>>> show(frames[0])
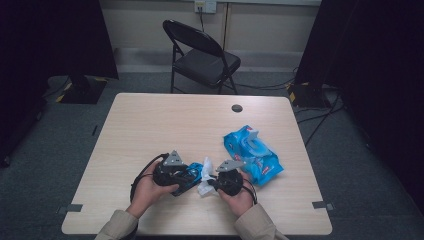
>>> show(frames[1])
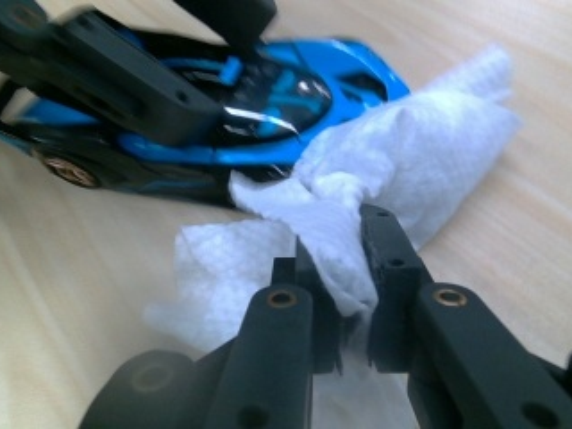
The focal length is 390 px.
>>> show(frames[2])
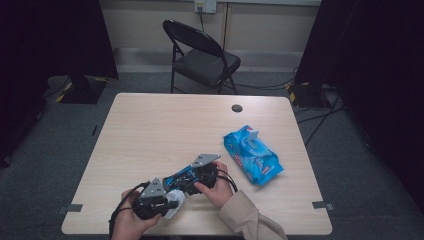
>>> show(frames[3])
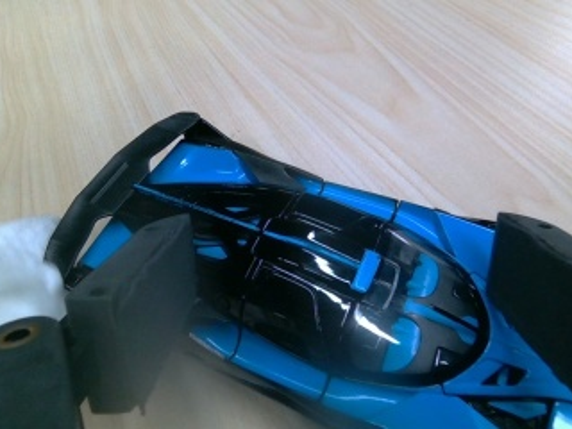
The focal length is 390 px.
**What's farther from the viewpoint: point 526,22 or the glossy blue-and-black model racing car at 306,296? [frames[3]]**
That would be point 526,22.

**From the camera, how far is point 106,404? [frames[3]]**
6.2 cm, roughly.

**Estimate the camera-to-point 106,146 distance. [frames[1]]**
Roughly 13.0 cm.

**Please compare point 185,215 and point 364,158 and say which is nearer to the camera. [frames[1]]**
Point 364,158 is in front.

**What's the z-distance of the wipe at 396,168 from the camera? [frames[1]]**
The camera is 9.2 cm from the wipe at 396,168.

